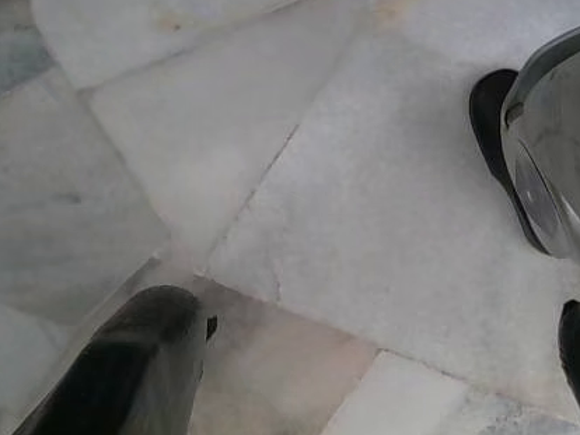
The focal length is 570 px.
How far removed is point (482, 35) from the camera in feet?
1.815

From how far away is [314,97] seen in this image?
1.984 feet

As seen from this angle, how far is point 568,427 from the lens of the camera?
0.612 meters

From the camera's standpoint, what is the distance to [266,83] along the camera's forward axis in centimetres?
61.4

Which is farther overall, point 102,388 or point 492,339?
point 492,339

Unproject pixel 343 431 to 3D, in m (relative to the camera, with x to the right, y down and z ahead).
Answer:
(0.066, 0.262, 0.677)

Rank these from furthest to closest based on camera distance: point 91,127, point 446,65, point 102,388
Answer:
point 91,127, point 446,65, point 102,388

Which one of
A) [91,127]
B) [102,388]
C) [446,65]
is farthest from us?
[91,127]

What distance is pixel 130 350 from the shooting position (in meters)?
0.072

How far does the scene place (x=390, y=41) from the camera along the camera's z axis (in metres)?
0.575

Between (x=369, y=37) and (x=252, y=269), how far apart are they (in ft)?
0.929

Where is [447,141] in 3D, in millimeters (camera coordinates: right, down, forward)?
(163, -78, 582)

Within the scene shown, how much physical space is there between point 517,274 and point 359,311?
0.586ft

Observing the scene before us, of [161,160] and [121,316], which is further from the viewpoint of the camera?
[161,160]

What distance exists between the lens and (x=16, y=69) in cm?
68.2

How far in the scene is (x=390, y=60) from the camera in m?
0.579

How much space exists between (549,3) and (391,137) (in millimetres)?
194

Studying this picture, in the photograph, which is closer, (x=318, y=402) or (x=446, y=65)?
(x=446, y=65)

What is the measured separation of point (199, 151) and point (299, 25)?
173mm

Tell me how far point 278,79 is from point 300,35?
49 mm

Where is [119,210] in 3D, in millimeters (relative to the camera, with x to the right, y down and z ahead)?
(-199, -8, 690)

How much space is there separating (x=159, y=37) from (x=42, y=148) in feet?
0.652

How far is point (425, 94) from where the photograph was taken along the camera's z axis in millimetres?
578
